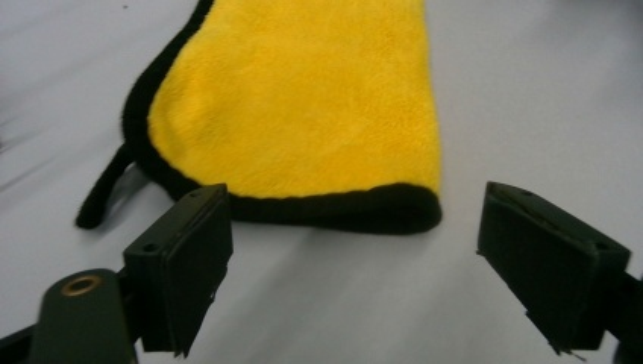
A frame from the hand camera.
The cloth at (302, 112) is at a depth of 6.7 in.
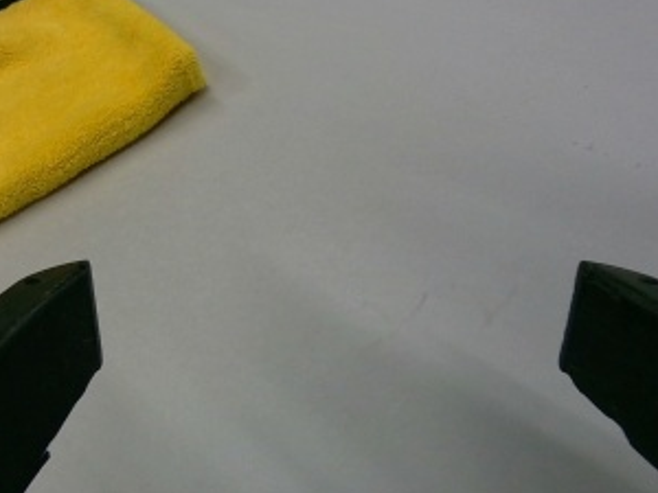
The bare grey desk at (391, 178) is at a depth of 6.9 in.
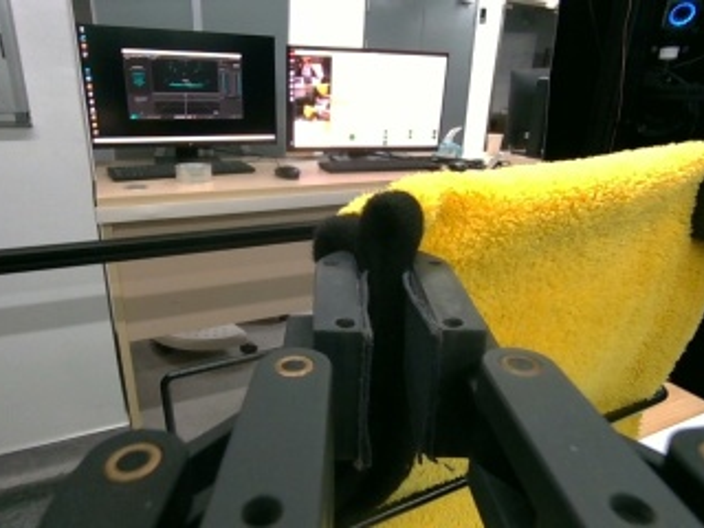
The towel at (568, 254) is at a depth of 6.0 in.
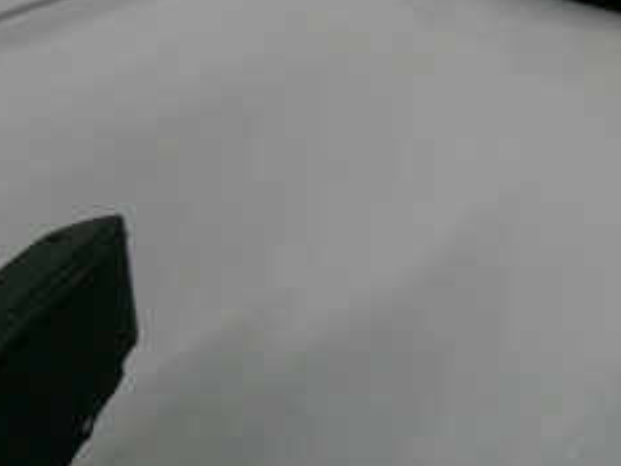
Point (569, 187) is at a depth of 6.2 in.
